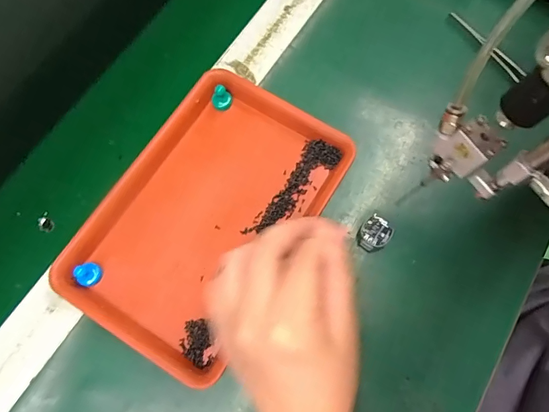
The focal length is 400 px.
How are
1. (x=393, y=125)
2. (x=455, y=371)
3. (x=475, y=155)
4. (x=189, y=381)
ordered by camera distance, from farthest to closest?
(x=455, y=371), (x=393, y=125), (x=189, y=381), (x=475, y=155)

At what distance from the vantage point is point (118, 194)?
329 millimetres

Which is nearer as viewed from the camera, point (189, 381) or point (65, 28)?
point (189, 381)

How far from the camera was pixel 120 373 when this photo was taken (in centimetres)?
30.6

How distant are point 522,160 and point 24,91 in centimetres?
61.1

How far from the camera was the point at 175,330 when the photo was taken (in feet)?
1.031

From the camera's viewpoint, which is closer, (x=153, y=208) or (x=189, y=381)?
(x=189, y=381)

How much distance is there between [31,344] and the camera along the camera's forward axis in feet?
1.025

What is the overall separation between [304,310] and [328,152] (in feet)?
0.570

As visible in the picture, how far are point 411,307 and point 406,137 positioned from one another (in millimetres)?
299

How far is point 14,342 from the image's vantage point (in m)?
0.313

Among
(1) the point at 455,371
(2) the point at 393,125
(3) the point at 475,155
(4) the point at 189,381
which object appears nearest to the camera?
(3) the point at 475,155

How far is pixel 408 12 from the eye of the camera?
1.379 ft

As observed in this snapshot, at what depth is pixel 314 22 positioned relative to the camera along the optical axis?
408mm

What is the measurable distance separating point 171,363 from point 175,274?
0.070m

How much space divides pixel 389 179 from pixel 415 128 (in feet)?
0.194

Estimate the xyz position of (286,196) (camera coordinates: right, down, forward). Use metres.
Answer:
(0.010, -0.008, 0.350)

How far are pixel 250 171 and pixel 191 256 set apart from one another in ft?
0.296

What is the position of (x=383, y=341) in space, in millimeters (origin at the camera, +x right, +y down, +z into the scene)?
(156, 193, 566)

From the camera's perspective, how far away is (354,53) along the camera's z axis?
410 millimetres

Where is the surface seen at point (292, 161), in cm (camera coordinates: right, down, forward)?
(1.6, -4.0, 35.9)

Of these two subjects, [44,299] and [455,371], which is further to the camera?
[455,371]

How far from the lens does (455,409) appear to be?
515mm
